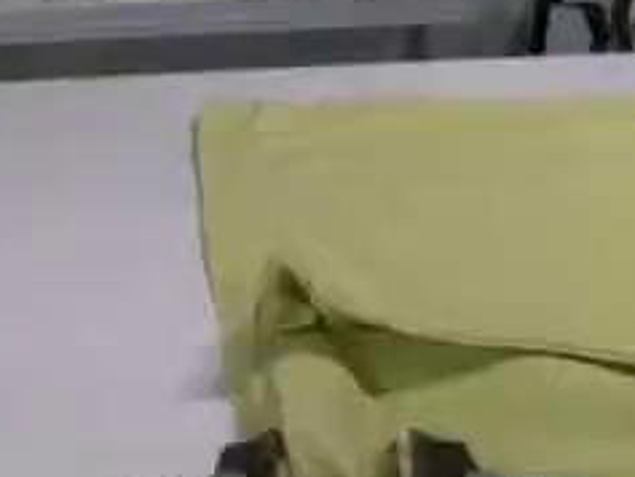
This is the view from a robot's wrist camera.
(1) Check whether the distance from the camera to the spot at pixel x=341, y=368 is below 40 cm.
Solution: yes
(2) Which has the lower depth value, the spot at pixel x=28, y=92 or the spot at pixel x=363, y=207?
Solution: the spot at pixel x=363, y=207
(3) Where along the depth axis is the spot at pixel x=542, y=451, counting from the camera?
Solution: about 23.0 cm
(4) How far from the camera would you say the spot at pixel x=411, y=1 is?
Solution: about 95.5 cm
